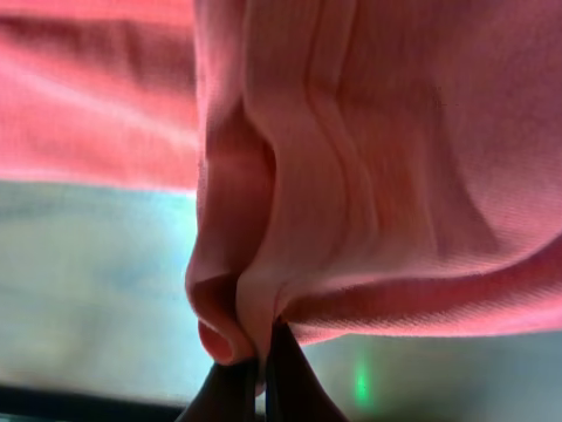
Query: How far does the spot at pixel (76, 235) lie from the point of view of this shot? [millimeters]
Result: Depth: 153 mm.
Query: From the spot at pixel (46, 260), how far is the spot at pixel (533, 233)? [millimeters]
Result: Estimated: 192 mm.
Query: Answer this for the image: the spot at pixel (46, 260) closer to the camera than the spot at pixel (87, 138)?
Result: no
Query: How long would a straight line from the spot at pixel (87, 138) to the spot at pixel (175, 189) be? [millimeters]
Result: They're about 33 mm apart.
